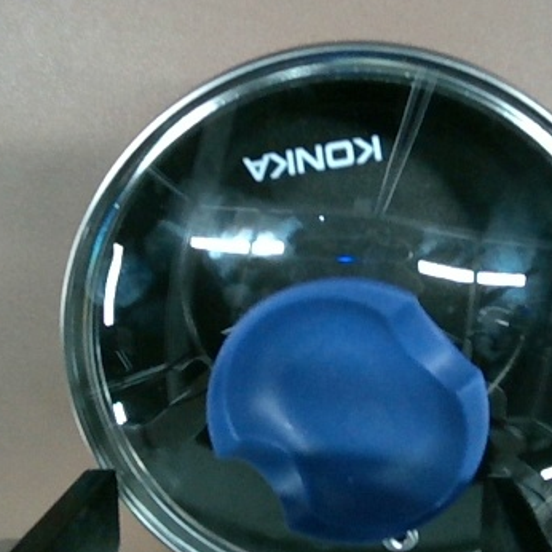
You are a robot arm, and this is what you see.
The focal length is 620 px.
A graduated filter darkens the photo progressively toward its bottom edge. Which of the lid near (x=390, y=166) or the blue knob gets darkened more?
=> the blue knob
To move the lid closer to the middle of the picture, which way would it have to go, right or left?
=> left
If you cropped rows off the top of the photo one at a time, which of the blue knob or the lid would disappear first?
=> the lid
